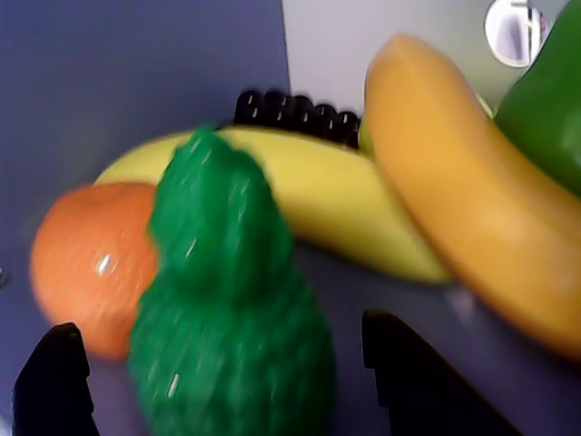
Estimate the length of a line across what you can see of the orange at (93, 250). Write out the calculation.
Actual span ~ 4.8 cm
Edges: (92, 186), (95, 354)
Span in pixels = sqrt((95 - 92)**2 + (354 - 186)**2) = 168 px
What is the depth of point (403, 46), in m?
0.188
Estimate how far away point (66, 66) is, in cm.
25.9
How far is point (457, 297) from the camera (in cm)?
18.0
